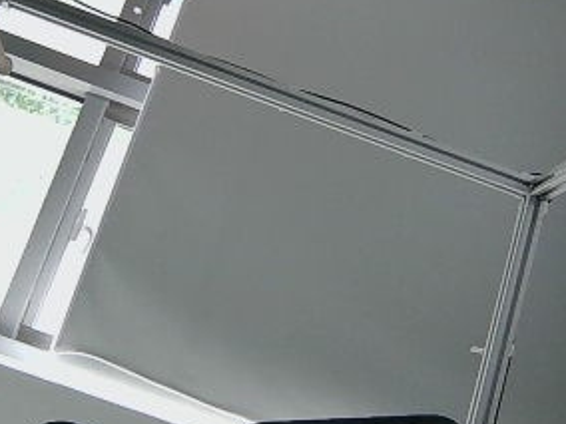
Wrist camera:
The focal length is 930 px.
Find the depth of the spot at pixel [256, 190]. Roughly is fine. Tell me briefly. The spot at pixel [256, 190] sits 9 ft from the camera.
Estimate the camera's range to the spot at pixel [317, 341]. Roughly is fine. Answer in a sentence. In camera coordinates, the spot at pixel [317, 341] has a depth of 8 ft.
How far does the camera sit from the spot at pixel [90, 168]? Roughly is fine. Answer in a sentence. By my estimate, the spot at pixel [90, 168] is 9 ft from the camera.
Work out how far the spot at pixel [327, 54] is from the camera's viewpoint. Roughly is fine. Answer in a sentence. The spot at pixel [327, 54] appears at a camera distance of 9 ft.
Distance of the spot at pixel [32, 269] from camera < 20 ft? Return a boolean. true
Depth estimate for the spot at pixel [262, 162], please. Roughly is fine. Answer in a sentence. From where the picture was taken, the spot at pixel [262, 162] is about 9 ft away.
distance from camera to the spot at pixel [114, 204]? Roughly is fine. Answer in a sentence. The spot at pixel [114, 204] lies at roughly 8 ft from the camera.
